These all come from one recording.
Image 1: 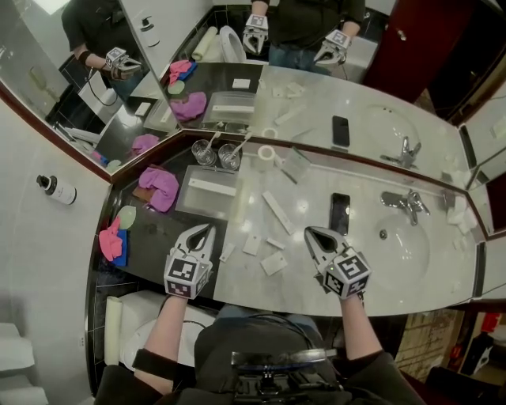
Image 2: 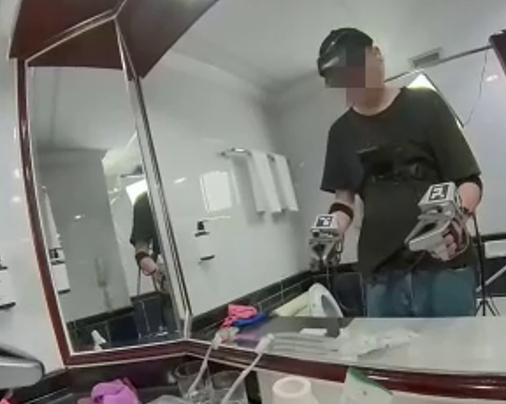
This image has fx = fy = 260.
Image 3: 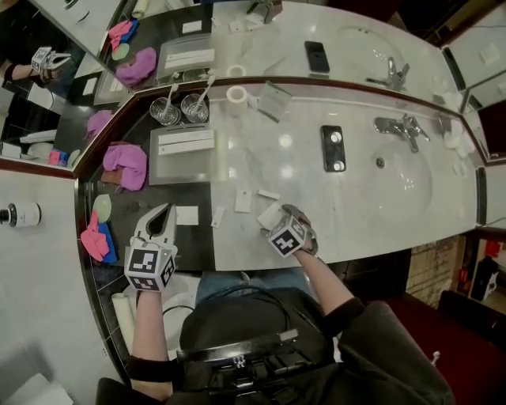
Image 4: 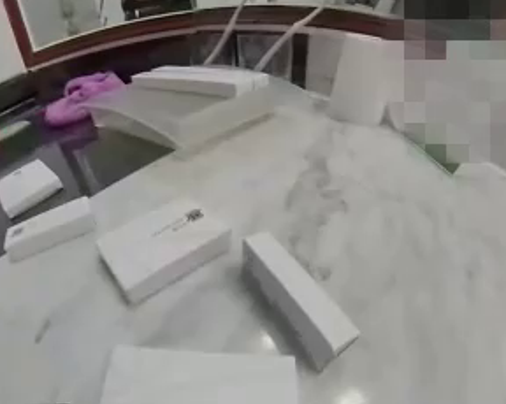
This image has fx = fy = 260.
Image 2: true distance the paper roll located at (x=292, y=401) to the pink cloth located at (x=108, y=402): 17.2 inches
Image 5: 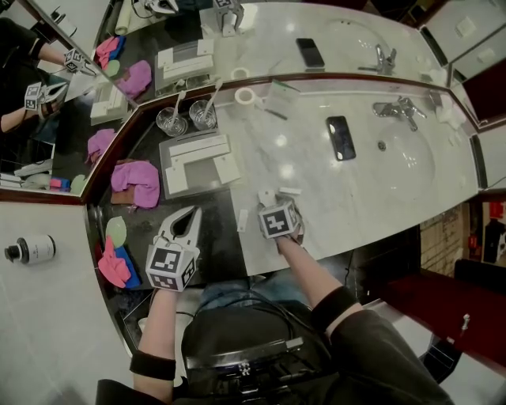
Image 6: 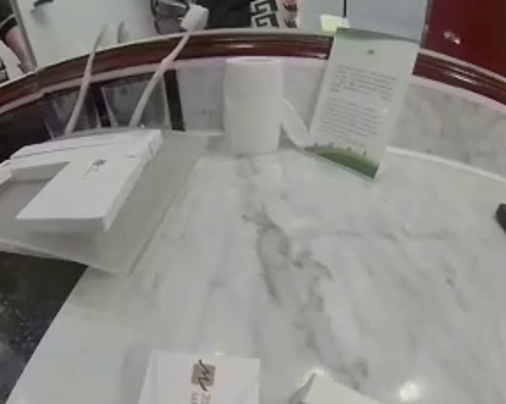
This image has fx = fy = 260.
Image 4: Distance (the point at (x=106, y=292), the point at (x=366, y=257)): 6.5 inches
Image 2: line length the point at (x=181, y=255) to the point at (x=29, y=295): 23.3 inches
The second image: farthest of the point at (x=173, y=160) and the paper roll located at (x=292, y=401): The point at (x=173, y=160)
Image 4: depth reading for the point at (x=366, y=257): 6.6 inches
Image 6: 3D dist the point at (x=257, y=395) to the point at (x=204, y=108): 14.1 inches
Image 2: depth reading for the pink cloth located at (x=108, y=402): 16.7 inches
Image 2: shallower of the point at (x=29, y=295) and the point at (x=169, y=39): The point at (x=29, y=295)
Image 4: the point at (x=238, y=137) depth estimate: 11.8 inches
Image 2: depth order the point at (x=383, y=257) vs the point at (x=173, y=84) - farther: The point at (x=173, y=84)
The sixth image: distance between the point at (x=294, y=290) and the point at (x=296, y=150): 8.7 inches
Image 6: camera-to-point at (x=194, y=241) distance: 7.8 inches
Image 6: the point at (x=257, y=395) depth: 3.8 inches
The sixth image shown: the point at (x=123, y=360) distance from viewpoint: 4.5 inches
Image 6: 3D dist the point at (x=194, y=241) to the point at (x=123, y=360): 4.1 inches
